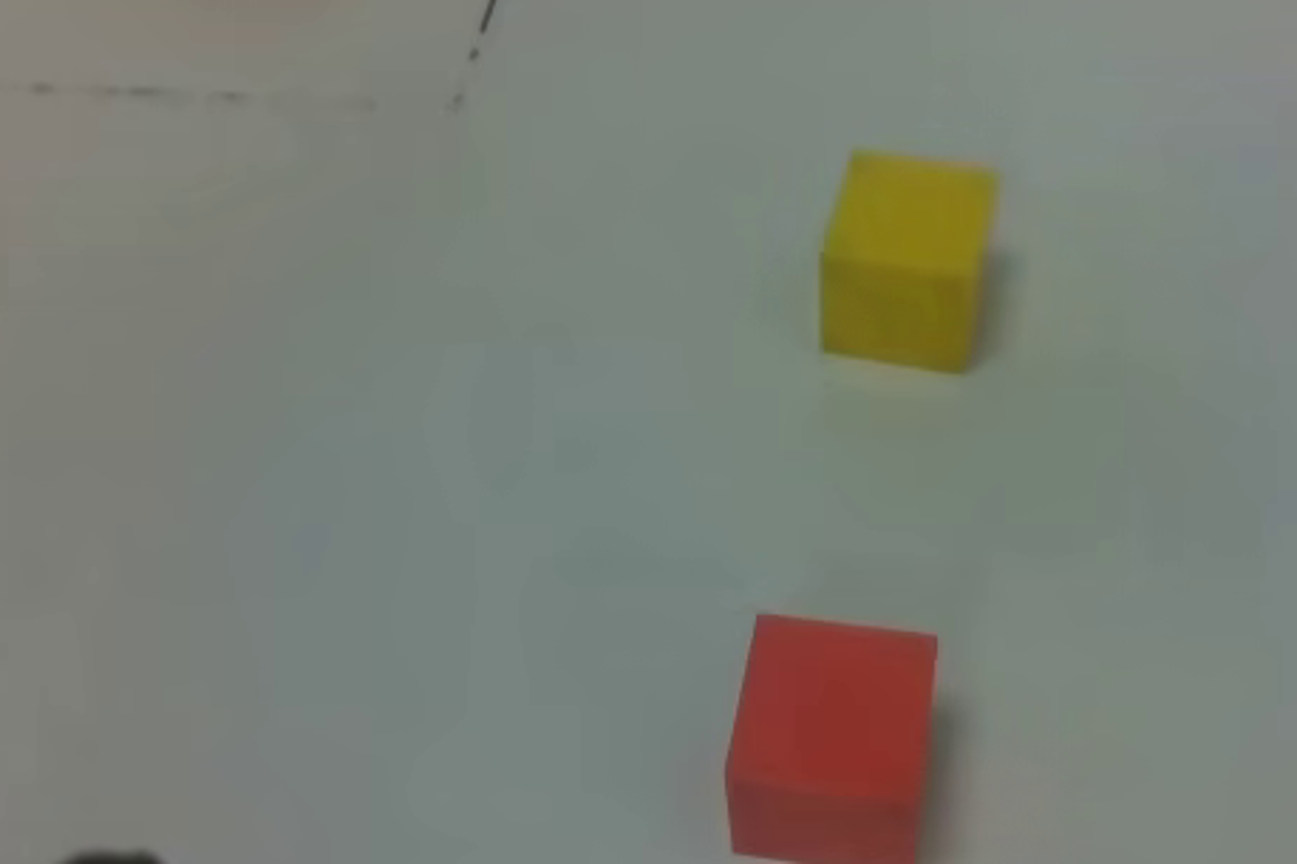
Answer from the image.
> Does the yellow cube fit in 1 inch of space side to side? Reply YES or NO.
NO.
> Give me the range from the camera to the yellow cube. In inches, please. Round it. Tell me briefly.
Relative to the camera, the yellow cube sits at a depth of 17 inches.
